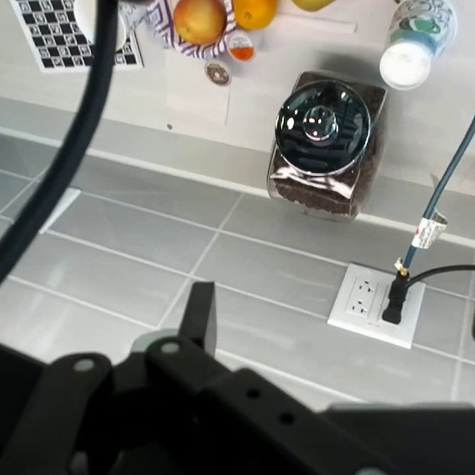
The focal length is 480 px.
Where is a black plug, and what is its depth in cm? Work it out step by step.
Location: (392, 315)
Endpoints: (390, 322), (401, 273)
Size in the image = √((401 − 390)² + (322 − 273)²) = 50 px
True size ≈ 7.1 cm
Distance from the camera = focal length × true size / size in the image = 480 × 7.1 / 50 = 68.2 cm
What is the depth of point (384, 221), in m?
0.799
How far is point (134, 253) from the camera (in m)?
0.815
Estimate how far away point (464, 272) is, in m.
0.718
